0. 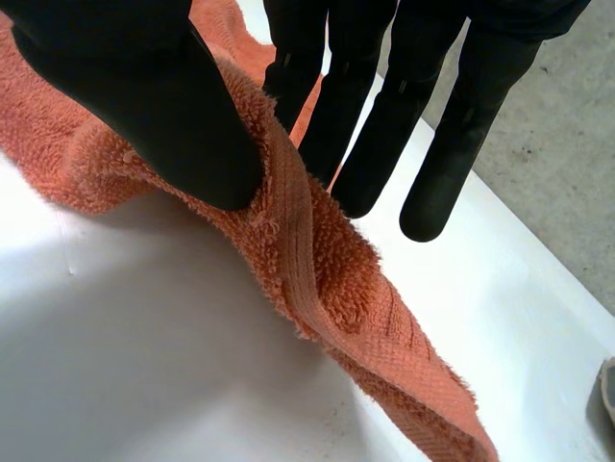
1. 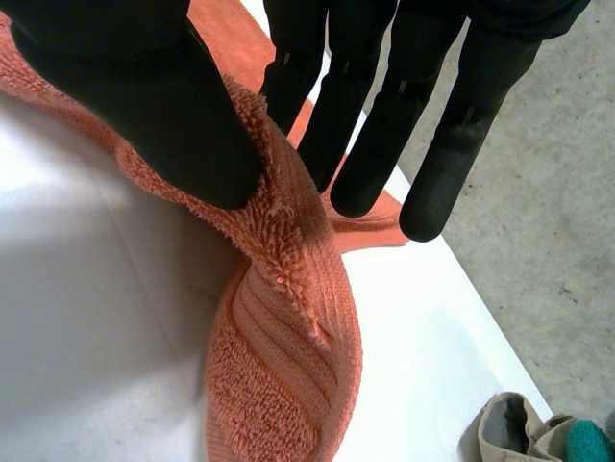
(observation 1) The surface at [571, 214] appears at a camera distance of 53.1 centimetres.
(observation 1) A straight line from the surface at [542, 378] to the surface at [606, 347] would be 9.8 centimetres long.
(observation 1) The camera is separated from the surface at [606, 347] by 52.4 centimetres.
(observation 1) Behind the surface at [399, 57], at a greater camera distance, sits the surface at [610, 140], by 37.7 centimetres.
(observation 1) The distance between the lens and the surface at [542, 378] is 57.1 centimetres.
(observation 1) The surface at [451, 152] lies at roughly 11.6 centimetres from the camera.
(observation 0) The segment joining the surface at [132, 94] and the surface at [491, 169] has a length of 65.2 centimetres.
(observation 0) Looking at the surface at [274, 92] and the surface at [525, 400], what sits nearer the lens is the surface at [274, 92].
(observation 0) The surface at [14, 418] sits 10.5 centimetres from the camera.
